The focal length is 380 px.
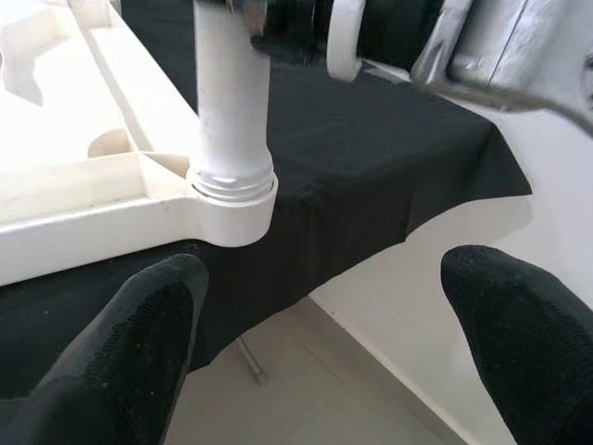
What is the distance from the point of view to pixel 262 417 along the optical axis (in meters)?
0.846

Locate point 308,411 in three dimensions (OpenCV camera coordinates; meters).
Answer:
(0.008, 0.441, 0.873)

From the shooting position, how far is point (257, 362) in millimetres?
935

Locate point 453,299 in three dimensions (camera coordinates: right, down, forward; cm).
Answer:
(3.8, 2.0, 9.7)

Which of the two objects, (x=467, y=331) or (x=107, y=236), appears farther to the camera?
(x=107, y=236)

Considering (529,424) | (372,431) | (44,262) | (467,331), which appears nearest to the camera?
(529,424)

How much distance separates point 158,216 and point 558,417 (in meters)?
0.211

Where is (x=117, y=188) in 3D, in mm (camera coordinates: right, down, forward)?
(-107, -18, 215)

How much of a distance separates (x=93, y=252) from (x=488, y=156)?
0.499 m

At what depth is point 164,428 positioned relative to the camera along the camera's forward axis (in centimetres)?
7.2

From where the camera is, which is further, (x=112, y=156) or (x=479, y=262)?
(x=112, y=156)

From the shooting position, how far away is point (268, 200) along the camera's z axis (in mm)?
250

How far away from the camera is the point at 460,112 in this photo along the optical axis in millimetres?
532

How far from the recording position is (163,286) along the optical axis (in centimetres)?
7.8

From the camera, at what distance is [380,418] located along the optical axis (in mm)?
889

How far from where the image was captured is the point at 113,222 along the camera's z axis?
0.213 metres

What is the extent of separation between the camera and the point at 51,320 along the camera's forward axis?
21.2 centimetres

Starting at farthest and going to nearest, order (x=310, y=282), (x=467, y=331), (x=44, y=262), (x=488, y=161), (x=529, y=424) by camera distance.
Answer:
(x=488, y=161) > (x=310, y=282) > (x=44, y=262) > (x=467, y=331) > (x=529, y=424)

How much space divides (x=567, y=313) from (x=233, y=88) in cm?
17.5

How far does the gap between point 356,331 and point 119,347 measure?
0.942m

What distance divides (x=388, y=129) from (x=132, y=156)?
12.74 inches

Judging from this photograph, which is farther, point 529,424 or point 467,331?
point 467,331

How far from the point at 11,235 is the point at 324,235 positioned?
234 millimetres
